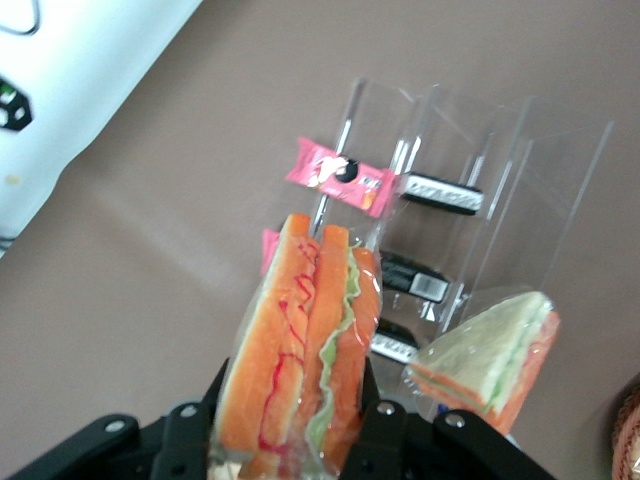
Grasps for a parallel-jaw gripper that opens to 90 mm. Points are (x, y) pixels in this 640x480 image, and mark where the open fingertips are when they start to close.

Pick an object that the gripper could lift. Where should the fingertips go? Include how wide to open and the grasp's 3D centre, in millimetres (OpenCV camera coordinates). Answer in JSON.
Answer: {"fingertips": [[428, 217], [443, 169]], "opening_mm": 50, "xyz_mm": [115, -48, 396]}

